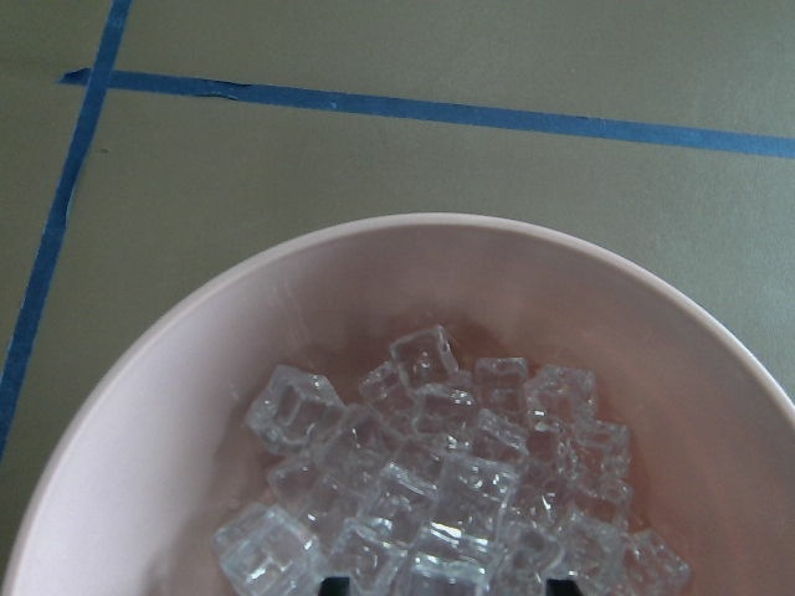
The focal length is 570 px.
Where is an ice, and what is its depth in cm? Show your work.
Pixel: (299, 409)
Opposite edges: (269, 450), (320, 375)
Size in pixels = √((320 − 269)² + (450 − 375)²) = 91 px
True size ≈ 3.1 cm
Distance = focal length × true size / size in pixels = 570 × 3.1 / 91 = 19.4 cm
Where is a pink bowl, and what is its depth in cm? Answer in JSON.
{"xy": [155, 460], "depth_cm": 17.1}
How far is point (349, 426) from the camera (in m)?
0.198
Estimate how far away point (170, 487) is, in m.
0.183
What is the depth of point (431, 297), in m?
0.189
